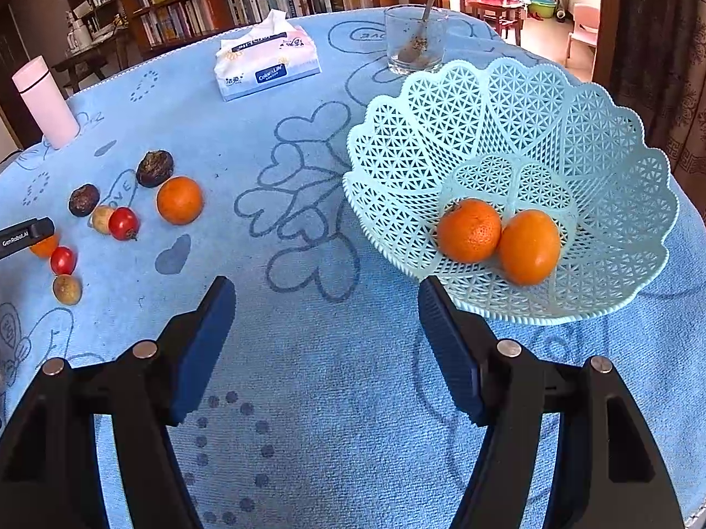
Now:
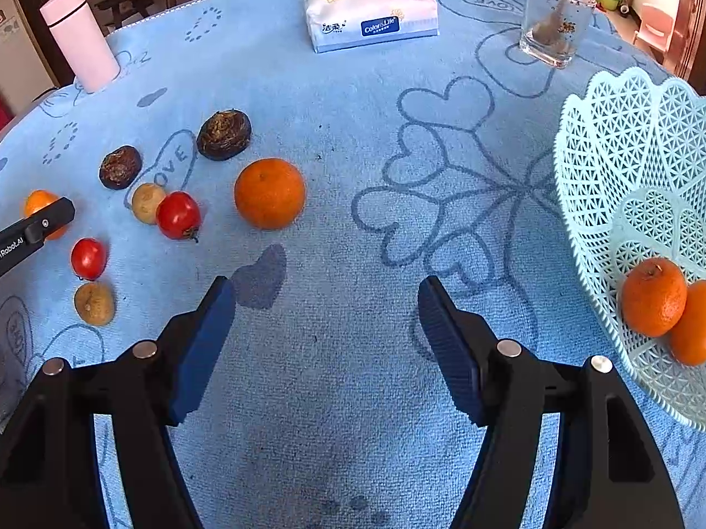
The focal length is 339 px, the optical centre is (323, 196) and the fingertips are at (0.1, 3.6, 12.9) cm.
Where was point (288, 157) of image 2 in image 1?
[194, 177]
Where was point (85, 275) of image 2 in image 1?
[60, 272]
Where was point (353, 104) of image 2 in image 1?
[244, 135]
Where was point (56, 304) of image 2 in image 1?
[39, 299]
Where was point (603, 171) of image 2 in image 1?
[430, 149]
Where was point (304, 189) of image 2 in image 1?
[203, 196]
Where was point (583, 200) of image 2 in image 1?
[402, 171]
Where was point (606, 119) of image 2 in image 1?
[429, 107]
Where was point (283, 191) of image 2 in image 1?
[186, 197]
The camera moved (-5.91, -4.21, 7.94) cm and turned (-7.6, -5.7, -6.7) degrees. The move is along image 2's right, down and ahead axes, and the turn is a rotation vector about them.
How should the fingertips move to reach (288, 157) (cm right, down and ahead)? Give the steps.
Same point in image 1: (194, 177)
Lens distortion: too large to triangulate
Depth ≈ 22.4 cm
Right of the camera = (x - centre x) · depth / focal length = (288 - 323) · 22.4 / 339 = -2.3 cm
Down from the camera = (y - centre y) · depth / focal length = (157 - 196) · 22.4 / 339 = -2.6 cm
Offset = (right, down, depth) - fingertips = (-2.3, -2.6, 22.4) - (0.1, 3.6, 12.9) = (-2.4, -6.2, 9.5) cm
Would the fingertips close on that exact spot? no
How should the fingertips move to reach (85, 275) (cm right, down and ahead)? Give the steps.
Same point in image 1: (60, 272)
Lens distortion: large, but it mostly cancels out here
Corrected for the turn = (60, 272) rotated by (7.6, 5.7, 6.7) degrees = (110, 196)
Disparity in y = 196 - 275 = -79 px
Pixels from centre = 196 - 196 = 0 px
Depth = (focal length · move down - pixels from centre · move ahead) / disparity = (339 · (-4.21) - 0 · 7.94) / (-79) = (-1427.19 - 0) / (-79) = -1427.19 / (-79) = 18.1 cm
Right of the camera ≈ -16.0 cm
Down from the camera ≈ 5.3 cm
Offset = (right, down, depth) - fingertips = (-16.0, 5.3, 18.1) - (0.1, 3.6, 12.9) = (-16.1, 1.7, 5.2) cm
Would the fingertips close on that exact spot? no
